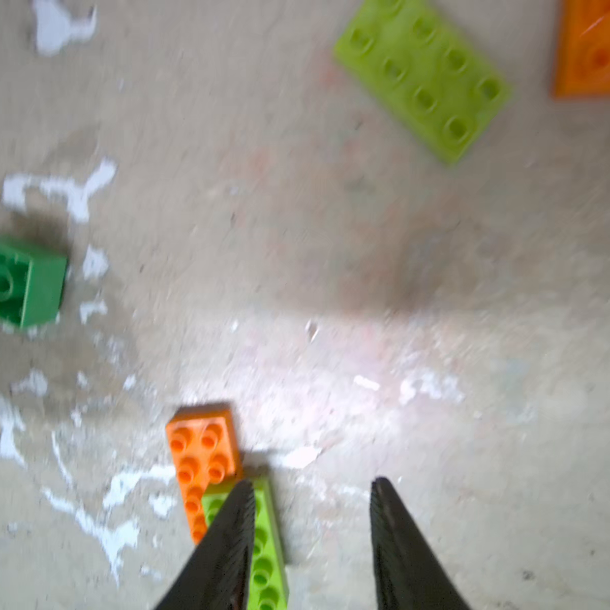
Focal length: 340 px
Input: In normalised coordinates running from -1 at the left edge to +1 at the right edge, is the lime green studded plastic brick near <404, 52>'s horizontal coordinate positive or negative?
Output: Positive
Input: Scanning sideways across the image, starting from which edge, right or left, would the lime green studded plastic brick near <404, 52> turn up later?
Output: Left
